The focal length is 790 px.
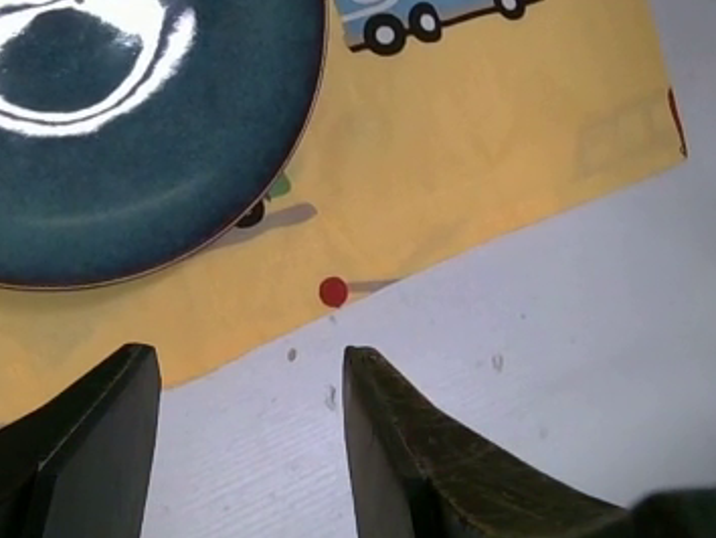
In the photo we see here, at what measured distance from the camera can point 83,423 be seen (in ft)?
0.322

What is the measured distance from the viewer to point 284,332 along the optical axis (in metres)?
0.342

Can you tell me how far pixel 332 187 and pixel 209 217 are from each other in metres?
0.068

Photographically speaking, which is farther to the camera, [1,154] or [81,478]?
[1,154]

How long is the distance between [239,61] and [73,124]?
0.070 m

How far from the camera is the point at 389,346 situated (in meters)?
0.366

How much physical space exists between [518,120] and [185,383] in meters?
0.204

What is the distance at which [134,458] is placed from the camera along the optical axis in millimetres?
125

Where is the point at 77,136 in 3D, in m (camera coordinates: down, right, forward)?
(-0.050, -0.106, 0.291)

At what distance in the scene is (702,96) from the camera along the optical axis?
0.453m

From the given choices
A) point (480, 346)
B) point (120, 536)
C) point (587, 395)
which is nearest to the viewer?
point (120, 536)

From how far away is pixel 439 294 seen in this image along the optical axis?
14.89 inches

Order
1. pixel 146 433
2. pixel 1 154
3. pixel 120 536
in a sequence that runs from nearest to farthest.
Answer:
1. pixel 120 536
2. pixel 146 433
3. pixel 1 154

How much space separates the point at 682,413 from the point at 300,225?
0.818 feet

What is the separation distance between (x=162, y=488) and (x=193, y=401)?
3.8 centimetres

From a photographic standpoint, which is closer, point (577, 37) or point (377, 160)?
point (377, 160)

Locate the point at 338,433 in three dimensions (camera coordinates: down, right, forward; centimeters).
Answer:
(7.4, -0.9, 35.6)

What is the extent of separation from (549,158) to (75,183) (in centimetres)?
23.2

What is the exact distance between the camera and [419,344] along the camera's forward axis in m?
0.373

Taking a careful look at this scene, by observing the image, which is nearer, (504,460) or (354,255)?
(504,460)

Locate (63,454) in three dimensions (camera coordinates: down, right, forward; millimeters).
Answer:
(21, -34, 88)

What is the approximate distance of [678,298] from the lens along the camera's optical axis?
44.8cm

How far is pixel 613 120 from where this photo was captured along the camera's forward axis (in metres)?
0.423
